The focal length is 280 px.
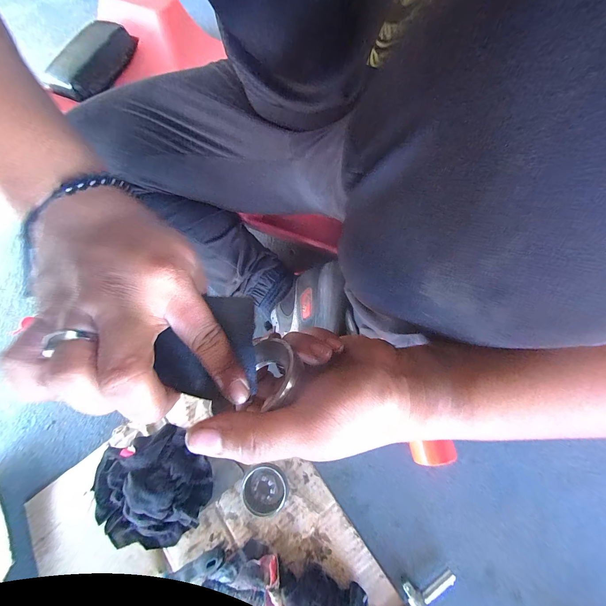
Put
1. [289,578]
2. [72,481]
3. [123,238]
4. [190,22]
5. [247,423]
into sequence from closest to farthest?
[247,423]
[123,238]
[289,578]
[72,481]
[190,22]

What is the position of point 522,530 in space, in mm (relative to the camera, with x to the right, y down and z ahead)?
(348, 360, 440)

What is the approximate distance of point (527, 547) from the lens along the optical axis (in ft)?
1.42

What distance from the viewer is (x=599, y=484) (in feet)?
1.47

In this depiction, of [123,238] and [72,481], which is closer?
[123,238]

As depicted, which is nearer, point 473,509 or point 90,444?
point 473,509

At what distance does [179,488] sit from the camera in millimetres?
452

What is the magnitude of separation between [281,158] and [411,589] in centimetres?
64.3

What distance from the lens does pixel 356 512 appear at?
45.4cm

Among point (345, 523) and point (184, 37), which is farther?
point (184, 37)

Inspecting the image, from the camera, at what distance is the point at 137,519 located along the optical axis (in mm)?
442

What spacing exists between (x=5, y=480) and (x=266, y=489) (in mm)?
459

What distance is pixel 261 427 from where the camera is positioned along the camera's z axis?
0.13 metres

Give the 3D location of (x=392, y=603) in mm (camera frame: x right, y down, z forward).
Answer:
(134, 451, 416)

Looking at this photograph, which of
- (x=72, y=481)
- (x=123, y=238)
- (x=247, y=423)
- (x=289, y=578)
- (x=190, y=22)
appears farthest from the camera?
(x=190, y=22)

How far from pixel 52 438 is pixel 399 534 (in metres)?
0.63

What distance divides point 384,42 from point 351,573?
24.37 inches

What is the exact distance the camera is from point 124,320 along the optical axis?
5.42 inches

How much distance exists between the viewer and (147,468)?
1.496 ft

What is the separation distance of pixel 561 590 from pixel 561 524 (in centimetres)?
8.7

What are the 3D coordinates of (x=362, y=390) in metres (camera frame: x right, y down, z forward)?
(0.031, 0.046, 0.145)

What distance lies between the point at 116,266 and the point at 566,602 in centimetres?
72.6

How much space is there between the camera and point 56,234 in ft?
0.52
